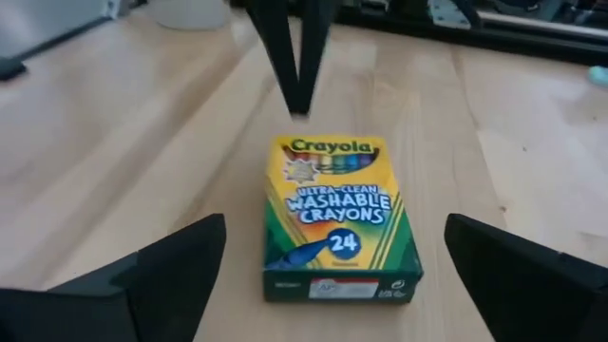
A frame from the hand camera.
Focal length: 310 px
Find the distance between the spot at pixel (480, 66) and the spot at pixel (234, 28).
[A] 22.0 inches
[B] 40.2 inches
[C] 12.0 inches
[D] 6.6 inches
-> [C]
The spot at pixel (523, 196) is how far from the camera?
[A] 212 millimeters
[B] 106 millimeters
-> [A]
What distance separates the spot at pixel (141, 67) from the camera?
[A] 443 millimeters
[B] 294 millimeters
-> [B]
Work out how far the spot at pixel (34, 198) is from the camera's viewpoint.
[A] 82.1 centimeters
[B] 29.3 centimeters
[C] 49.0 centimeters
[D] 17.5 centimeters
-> [D]
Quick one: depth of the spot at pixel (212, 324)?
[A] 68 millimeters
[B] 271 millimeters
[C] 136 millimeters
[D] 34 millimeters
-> [C]
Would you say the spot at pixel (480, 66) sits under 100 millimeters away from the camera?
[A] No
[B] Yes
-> [A]
